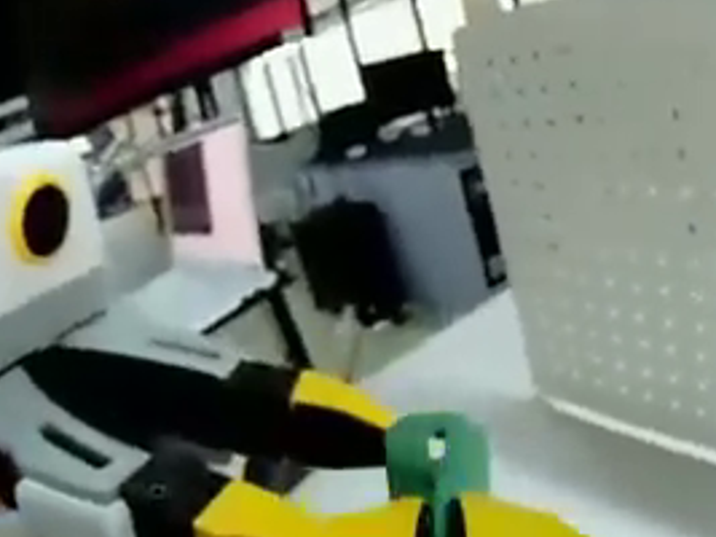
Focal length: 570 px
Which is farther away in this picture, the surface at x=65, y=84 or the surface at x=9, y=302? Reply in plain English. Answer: The more distant is the surface at x=65, y=84.
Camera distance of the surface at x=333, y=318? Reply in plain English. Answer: Roughly 2961 mm.
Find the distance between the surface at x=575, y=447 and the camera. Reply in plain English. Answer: The camera is 467 mm from the surface at x=575, y=447.
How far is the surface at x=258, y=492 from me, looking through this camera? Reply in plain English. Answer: 134 mm, roughly.
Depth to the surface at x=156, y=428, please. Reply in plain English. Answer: Somewhere near 180 mm.
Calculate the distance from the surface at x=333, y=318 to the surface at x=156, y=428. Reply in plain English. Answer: Somewhere around 2789 mm.
